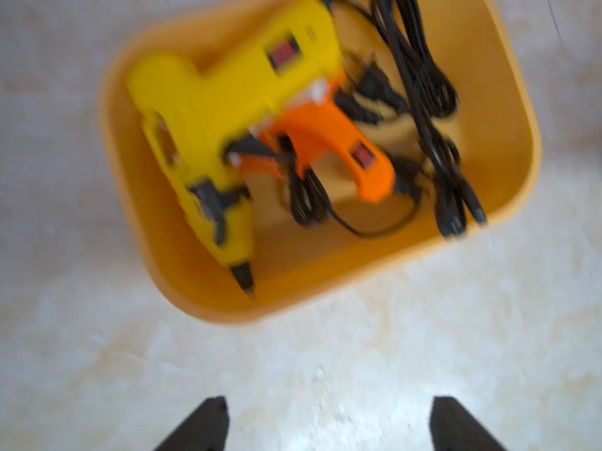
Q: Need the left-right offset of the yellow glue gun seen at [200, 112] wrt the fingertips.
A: left by 6.4 cm
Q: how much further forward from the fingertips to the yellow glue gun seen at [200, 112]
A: roughly 9.6 cm
